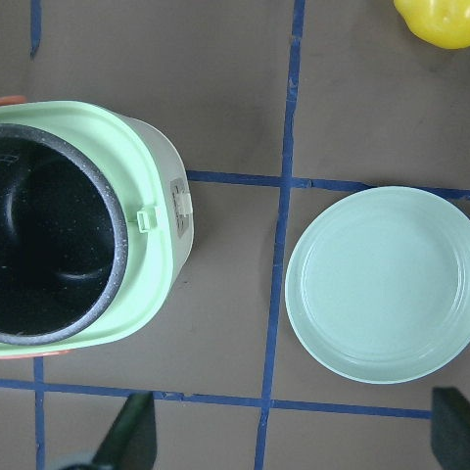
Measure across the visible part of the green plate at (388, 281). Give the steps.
Physical size ≈ 20.2 cm
Opposite edges: (345, 198), (431, 371)
Size in pixels = sqrt((431 - 345)^2 + (371 - 198)^2) = 193 px
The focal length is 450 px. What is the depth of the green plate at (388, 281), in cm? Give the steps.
Depth = focal length * physical size / size in pixels = 450 * 20.2 / 193 = 47.1 cm
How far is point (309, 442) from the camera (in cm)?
50.1
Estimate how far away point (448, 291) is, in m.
0.46
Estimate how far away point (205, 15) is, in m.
0.42
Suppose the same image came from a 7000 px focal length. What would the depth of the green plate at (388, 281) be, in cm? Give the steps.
Depth = focal length * physical size / size in pixels = 7000 * 20.2 / 193 = 732.6 cm
